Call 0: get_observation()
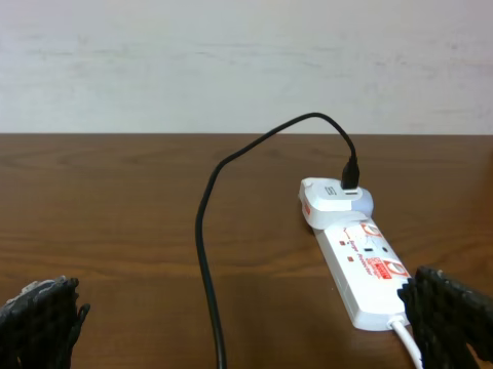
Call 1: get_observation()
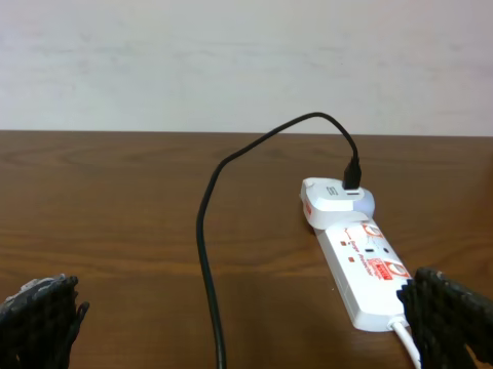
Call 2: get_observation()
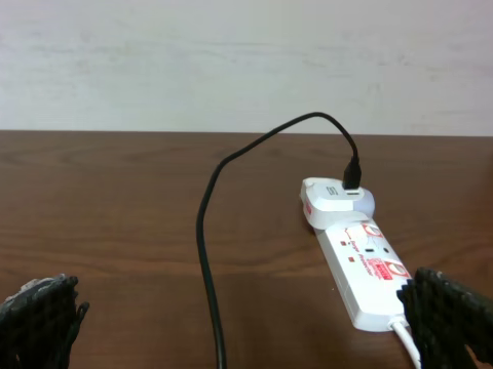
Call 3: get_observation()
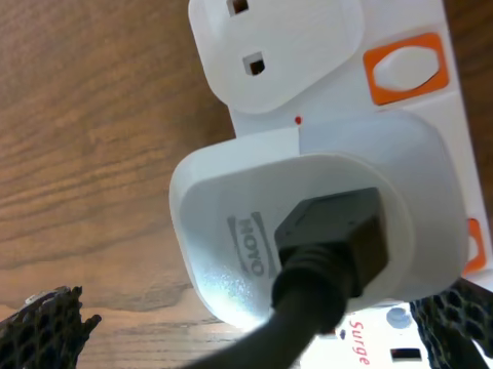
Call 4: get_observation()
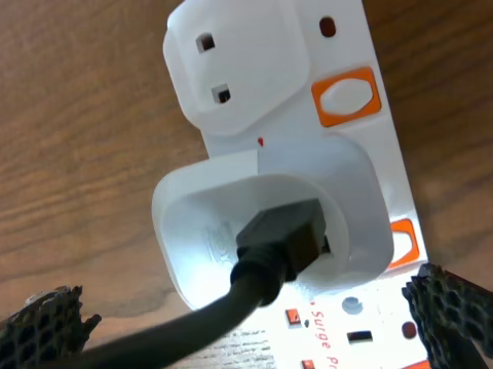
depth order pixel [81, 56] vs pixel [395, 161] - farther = pixel [81, 56]
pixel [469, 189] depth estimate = 13.1 centimetres
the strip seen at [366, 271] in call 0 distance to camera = 30.3 centimetres
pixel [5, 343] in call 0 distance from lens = 6.6 centimetres
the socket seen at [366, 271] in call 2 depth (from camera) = 30.2 centimetres
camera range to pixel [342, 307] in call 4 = 12.4 centimetres
